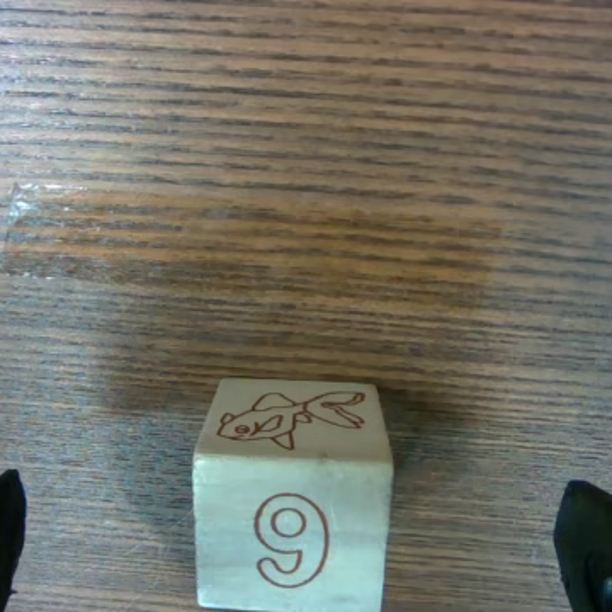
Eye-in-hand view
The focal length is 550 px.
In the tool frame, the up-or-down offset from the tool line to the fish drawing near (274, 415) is 1.4 centimeters up.
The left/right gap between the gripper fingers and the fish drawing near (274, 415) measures 0.3 centimeters left.
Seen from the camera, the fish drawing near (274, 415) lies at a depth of 9.5 centimeters.
